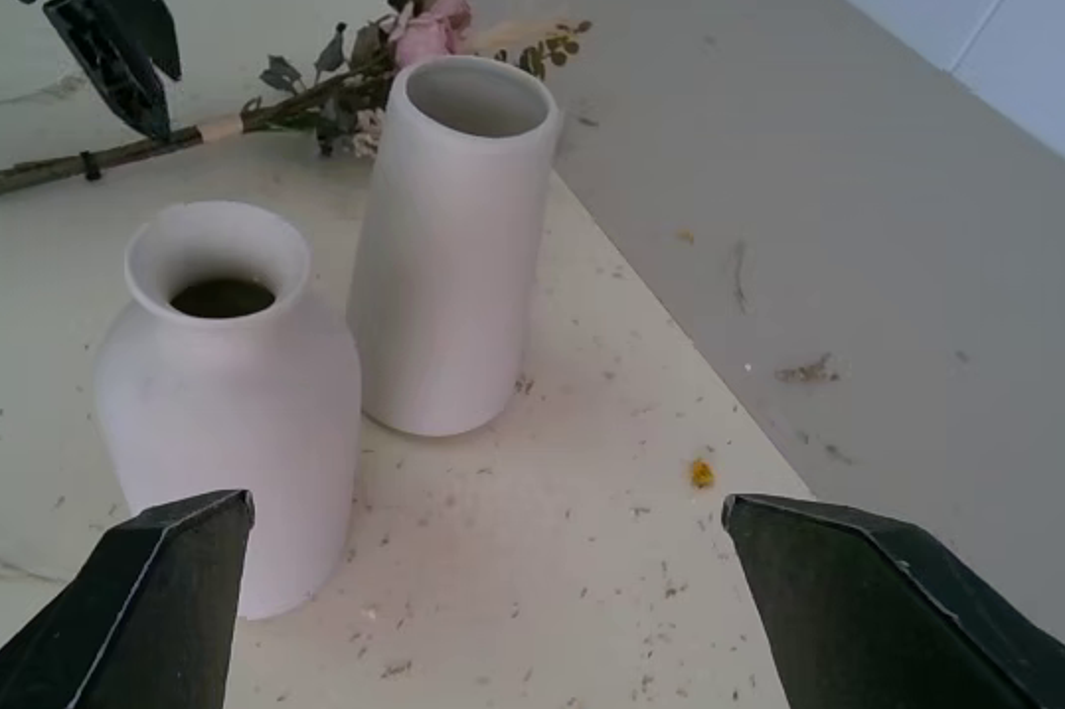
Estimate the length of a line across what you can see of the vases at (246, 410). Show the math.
True size ≈ 7.4 cm
Edge pixels: (97, 410), (360, 410)
Size in pixels = 360 − 97 = 263 px
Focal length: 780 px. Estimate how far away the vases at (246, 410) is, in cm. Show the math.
Depth = focal length × true size / size in pixels = 780 × 7.4 / 263 = 21.9 cm
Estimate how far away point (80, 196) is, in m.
0.408
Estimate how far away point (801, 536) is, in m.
0.087
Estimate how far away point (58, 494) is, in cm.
30.4
